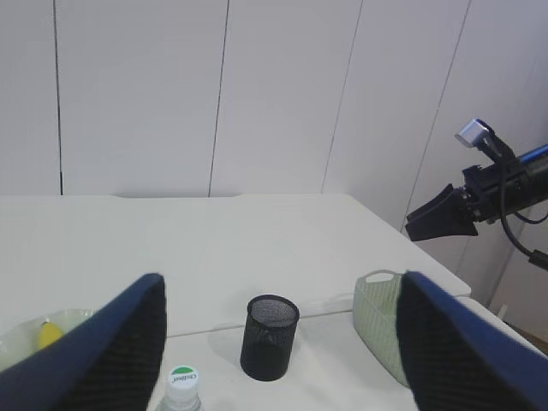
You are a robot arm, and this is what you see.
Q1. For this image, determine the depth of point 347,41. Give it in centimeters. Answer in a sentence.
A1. In this image, the depth of point 347,41 is roughly 127.7 centimeters.

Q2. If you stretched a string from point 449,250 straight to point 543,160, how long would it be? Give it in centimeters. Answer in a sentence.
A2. Point 543,160 lies at a distance from point 449,250 of about 153.4 centimeters.

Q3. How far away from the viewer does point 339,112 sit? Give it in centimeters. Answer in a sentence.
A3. The distance from the camera to point 339,112 is 137.2 centimeters.

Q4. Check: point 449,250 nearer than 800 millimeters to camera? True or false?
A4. False

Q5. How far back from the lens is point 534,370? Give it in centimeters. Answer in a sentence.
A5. The camera sees point 534,370 at a depth of 7.2 centimeters.

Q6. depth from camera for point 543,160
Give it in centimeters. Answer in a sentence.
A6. Looking through the camera, point 543,160 is about 45.9 centimeters away.

